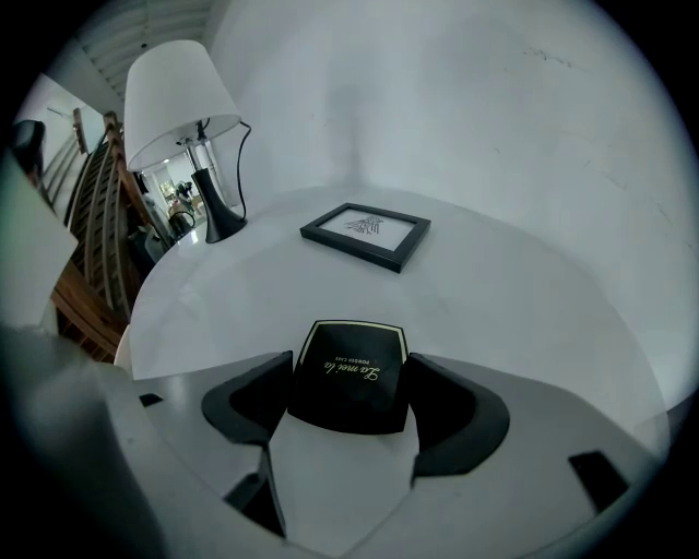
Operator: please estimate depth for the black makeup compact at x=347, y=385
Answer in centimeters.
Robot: 8.9 centimeters
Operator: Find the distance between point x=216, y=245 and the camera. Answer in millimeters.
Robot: 263 millimeters
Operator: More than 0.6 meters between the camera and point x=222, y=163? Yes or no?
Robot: Yes
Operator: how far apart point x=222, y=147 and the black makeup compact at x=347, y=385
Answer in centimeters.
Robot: 228.0 centimeters
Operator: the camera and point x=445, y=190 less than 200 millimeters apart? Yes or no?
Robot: No
